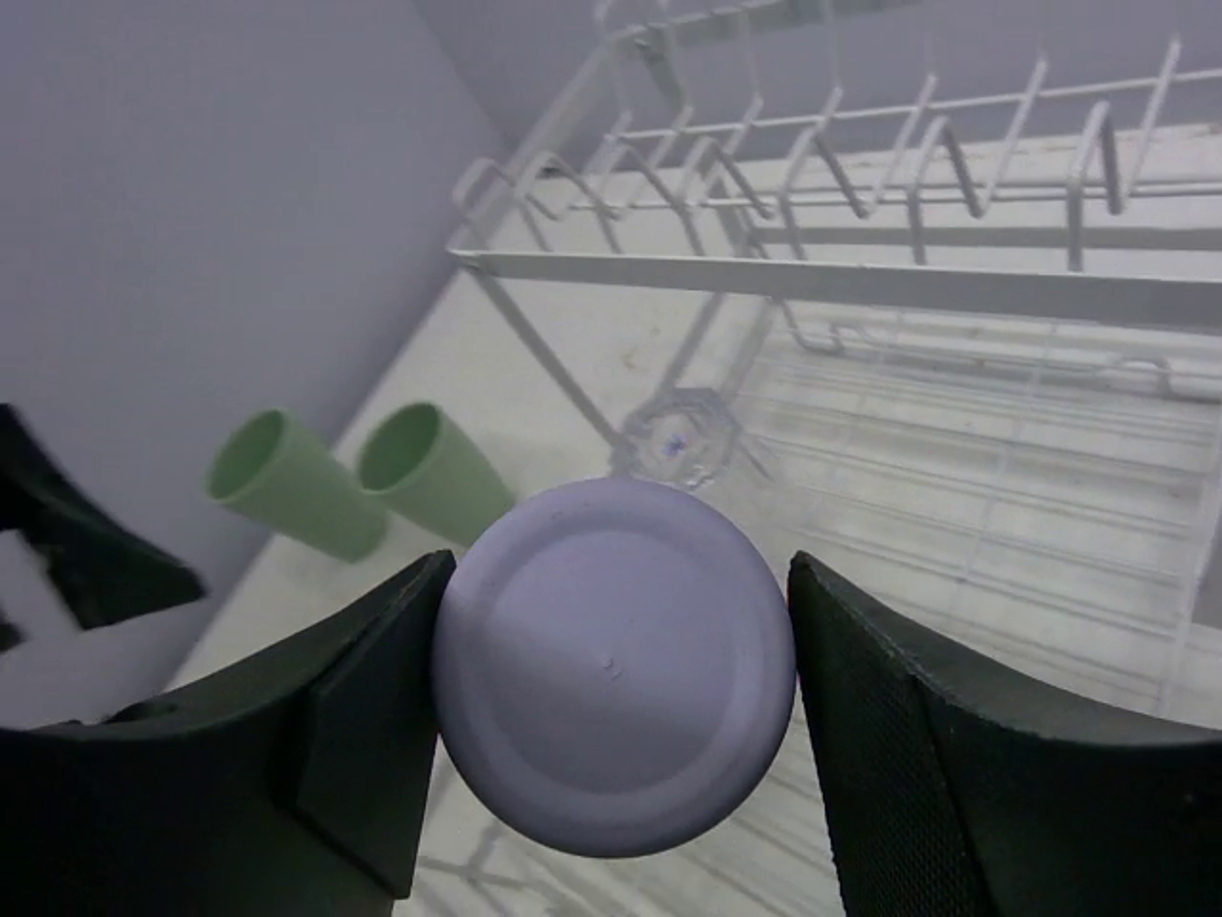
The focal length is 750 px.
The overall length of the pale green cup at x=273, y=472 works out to 13.7 centimetres.
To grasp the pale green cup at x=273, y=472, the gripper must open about 7.5 centimetres.
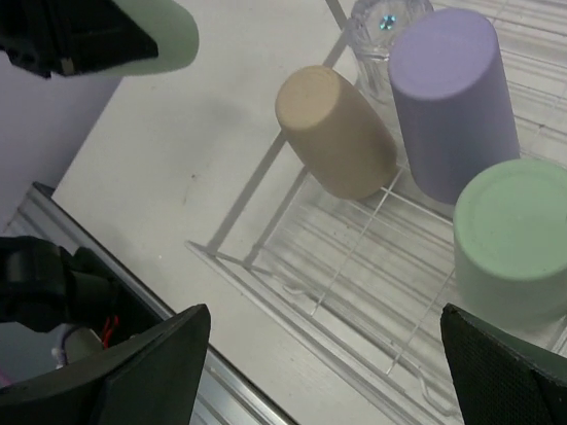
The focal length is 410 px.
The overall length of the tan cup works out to 11.6 centimetres.
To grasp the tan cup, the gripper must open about 6.4 centimetres.
